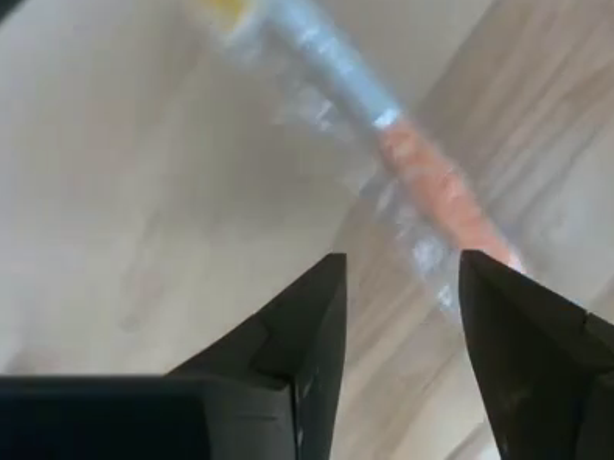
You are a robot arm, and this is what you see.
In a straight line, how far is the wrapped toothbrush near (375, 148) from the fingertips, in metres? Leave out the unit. 0.029
